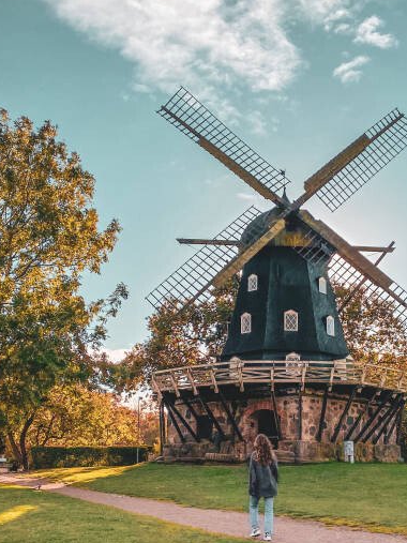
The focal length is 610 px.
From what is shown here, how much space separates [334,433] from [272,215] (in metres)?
11.2

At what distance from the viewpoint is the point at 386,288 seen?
101 ft

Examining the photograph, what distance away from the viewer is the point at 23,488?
2204cm

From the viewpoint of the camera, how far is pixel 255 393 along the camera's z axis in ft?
91.8

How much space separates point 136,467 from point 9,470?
517 inches

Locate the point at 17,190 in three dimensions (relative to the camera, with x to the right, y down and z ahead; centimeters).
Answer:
(-678, -297, 2251)

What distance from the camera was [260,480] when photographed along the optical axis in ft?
35.4

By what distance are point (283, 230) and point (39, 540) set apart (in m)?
22.6

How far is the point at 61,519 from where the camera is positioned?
13.1 meters

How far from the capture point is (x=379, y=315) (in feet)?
132

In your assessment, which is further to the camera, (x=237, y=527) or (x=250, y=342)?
(x=250, y=342)

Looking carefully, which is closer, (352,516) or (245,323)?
(352,516)

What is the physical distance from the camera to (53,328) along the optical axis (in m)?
20.8

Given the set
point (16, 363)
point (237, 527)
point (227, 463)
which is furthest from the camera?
point (227, 463)

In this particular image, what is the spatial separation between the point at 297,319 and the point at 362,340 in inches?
472

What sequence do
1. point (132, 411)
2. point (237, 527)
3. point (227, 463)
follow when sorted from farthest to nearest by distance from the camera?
point (132, 411) → point (227, 463) → point (237, 527)

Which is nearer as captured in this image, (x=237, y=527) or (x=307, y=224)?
(x=237, y=527)

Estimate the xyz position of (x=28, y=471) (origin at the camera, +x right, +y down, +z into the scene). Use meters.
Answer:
(-10.54, 12.06, 37.03)

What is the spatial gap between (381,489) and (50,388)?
11235 millimetres

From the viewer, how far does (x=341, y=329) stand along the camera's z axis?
31.6 metres

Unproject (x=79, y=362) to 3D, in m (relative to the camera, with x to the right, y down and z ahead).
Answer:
(-4.45, 3.28, 22.11)

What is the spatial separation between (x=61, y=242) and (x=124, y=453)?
75.8ft

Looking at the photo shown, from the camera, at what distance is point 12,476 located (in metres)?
32.9
